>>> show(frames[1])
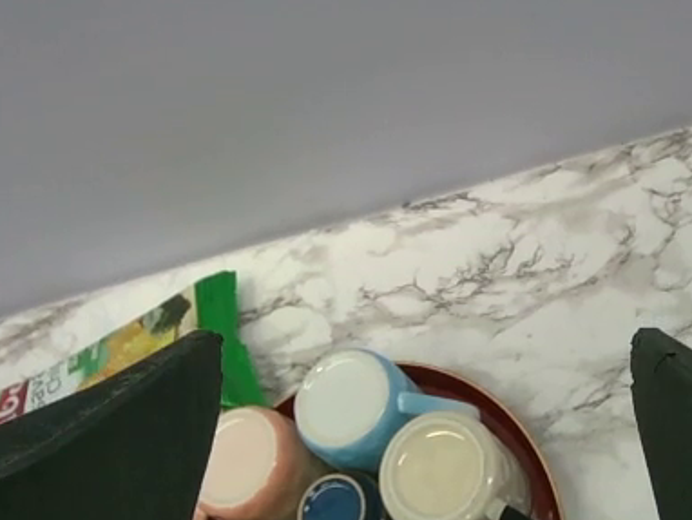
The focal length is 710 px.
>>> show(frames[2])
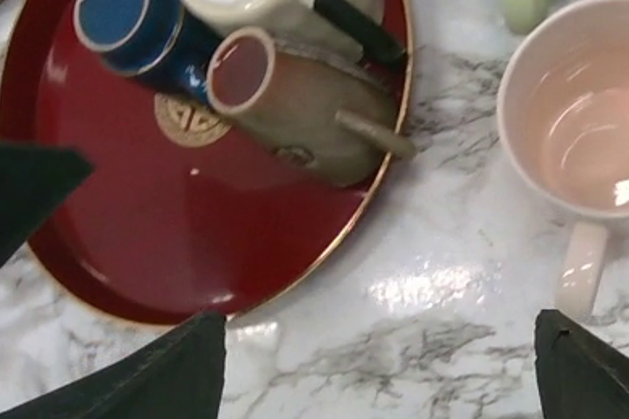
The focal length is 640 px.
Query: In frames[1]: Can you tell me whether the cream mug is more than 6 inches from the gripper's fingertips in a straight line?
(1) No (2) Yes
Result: (2)
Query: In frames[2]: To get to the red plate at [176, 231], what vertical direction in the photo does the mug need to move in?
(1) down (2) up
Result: (1)
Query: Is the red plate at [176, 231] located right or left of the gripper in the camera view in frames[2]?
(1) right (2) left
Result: (2)
